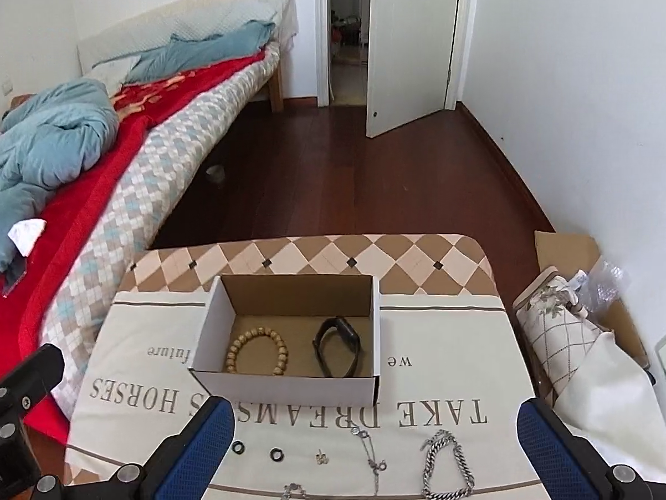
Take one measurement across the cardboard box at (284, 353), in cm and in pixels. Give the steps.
True span ≈ 13.8 cm
Edge pixels: (284, 405), (286, 275)
Span in pixels = √((286 − 284)² + (405 − 275)²) = 130 px
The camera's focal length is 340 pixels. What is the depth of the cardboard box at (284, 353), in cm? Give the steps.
Depth = focal length × true span ÷ span in pixels = 340 × 13.8 ÷ 130 = 36.1 cm
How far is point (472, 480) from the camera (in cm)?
29.4
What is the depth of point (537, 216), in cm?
125.2
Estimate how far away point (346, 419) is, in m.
0.334
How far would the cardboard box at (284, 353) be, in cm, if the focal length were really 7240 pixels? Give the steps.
Depth = focal length × true span ÷ span in pixels = 7240 × 13.8 ÷ 130 = 768.6 cm
